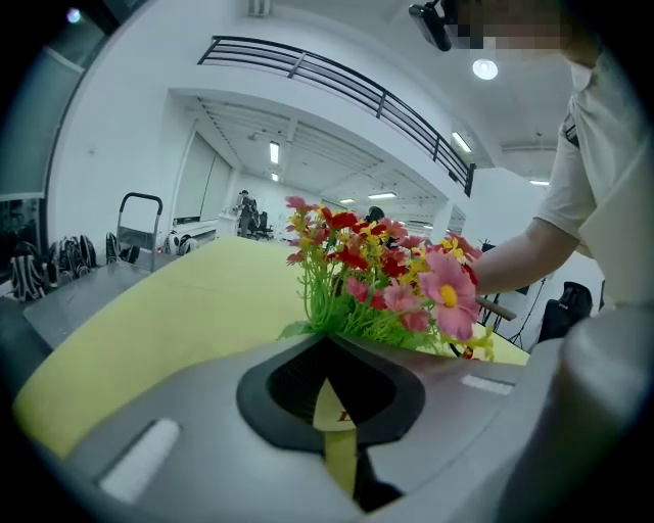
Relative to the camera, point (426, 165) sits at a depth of 2.28 metres.
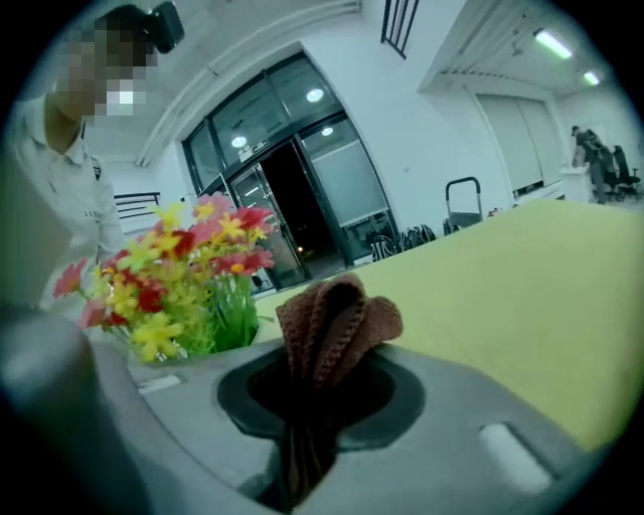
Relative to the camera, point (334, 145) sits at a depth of 2.24 metres.
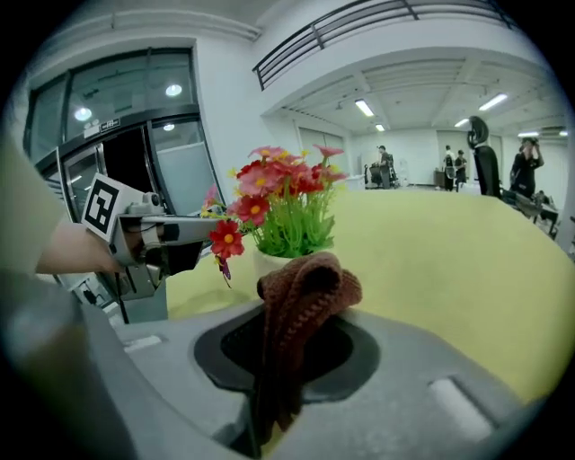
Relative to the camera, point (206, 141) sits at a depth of 1.98 metres.
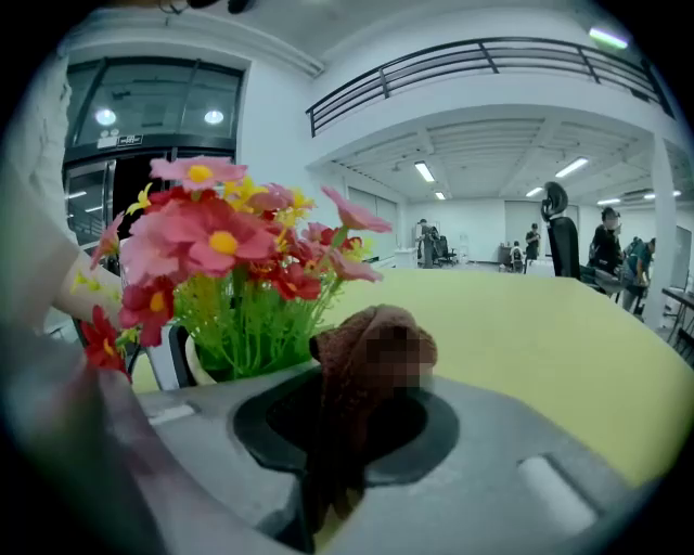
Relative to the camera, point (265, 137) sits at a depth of 1.88 metres.
